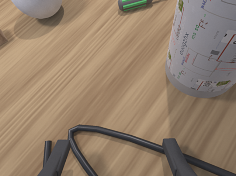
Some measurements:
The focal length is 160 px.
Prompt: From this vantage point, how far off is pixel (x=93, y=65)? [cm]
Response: Close to 19.5 cm.

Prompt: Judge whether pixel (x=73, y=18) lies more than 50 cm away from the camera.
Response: no

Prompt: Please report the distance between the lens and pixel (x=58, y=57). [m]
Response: Somewhere near 0.209 m.

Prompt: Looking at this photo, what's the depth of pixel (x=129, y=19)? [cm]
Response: That's 21.9 cm.

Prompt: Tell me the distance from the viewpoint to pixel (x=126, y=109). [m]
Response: Estimated at 0.166 m.

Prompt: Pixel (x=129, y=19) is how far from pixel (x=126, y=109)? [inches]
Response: Around 4.9 in.

